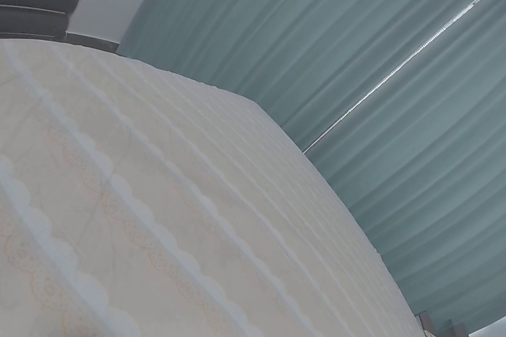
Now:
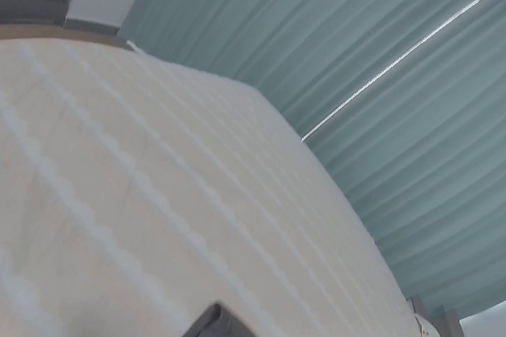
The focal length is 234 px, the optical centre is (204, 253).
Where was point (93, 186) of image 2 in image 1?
[54, 190]
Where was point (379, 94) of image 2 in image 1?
[381, 105]
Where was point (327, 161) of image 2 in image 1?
[329, 175]
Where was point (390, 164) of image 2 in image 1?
[394, 177]
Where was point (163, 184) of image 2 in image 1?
[147, 191]
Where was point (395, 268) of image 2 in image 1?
[402, 284]
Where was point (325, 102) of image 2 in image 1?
[326, 115]
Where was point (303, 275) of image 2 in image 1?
[316, 299]
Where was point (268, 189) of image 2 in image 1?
[272, 201]
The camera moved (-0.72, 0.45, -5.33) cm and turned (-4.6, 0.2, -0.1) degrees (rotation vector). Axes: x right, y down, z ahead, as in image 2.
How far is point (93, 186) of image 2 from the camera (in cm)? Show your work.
Match in image 1: (54, 190)
Lens distortion: too large to triangulate
Depth ≈ 19.6 cm
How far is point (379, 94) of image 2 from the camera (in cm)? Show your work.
Match in image 1: (381, 105)
Lens distortion: too large to triangulate
Depth ≈ 88.5 cm
